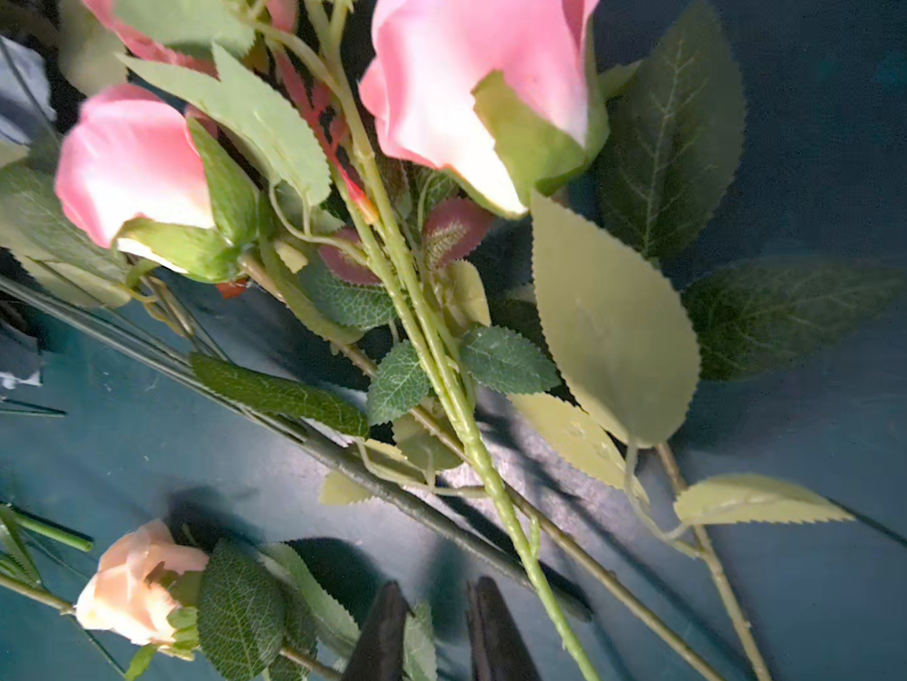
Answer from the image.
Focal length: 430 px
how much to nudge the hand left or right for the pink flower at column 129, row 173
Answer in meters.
0.095 m left
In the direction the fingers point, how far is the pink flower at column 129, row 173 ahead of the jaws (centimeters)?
7.7 cm
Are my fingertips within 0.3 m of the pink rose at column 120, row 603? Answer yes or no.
yes
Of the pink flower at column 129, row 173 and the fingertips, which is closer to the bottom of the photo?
the fingertips
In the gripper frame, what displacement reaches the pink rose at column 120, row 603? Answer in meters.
0.136 m left, 0.078 m down, 0.060 m forward
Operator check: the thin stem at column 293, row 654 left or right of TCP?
left
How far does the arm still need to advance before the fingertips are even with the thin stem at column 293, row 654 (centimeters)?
5.8 cm
